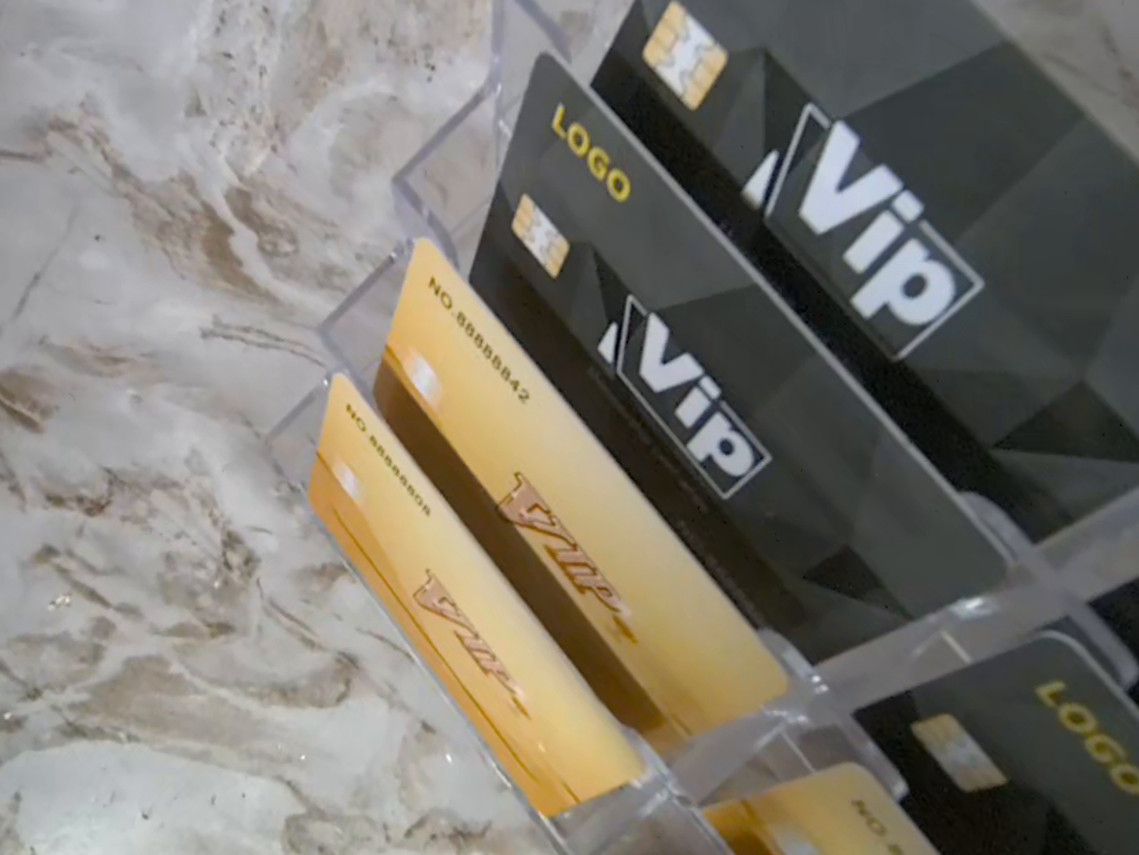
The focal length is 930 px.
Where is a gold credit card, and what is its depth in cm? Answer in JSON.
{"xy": [434, 578], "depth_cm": 18.0}
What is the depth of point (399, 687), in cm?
20.9
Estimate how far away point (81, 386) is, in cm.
22.9
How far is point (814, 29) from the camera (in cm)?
11.1
